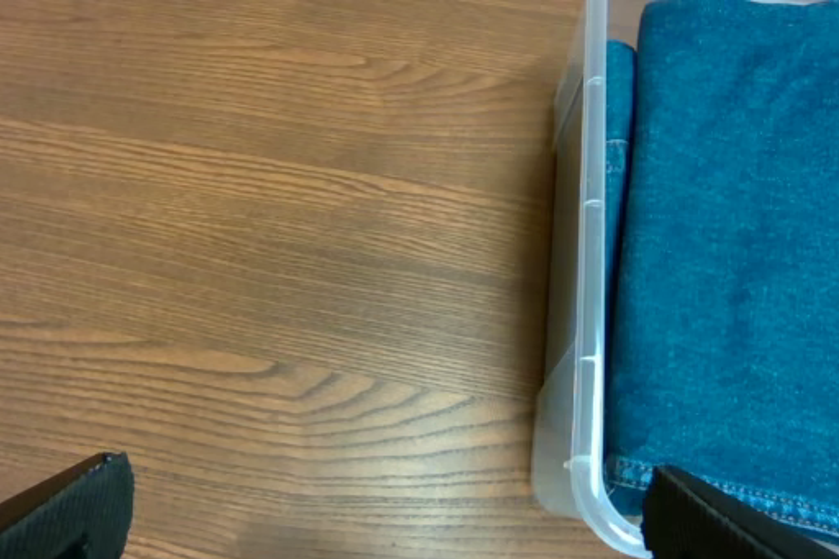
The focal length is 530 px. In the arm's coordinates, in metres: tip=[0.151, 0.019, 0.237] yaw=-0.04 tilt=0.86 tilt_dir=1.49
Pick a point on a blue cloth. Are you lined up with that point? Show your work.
Blue cloth: at (756, 394)
Where the gripper would land if lowered vertically: (364, 513)
Gap right in the image ~ 0.180 m
Gap up in the image ~ 0.050 m
Image right, in the arm's axes = (cos(yaw), sin(yaw)) = (cos(-0.04), sin(-0.04)) = (0.999, -0.040)
Image up, in the arm's axes = (-sin(yaw), cos(yaw)) = (0.040, 0.999)
Move = gap right * image right + gap up * image up = 0.180 * (0.999, -0.040) + 0.050 * (0.040, 0.999) = (0.182, 0.043) m
Target = tip + move = (0.151, 0.019) + (0.182, 0.043) = (0.333, 0.062) m
Distance to move = sqrt(0.182**2 + 0.043**2) = 0.187 m
Lined up (within 0.02 m)? 0.187 >= 0.02, so no
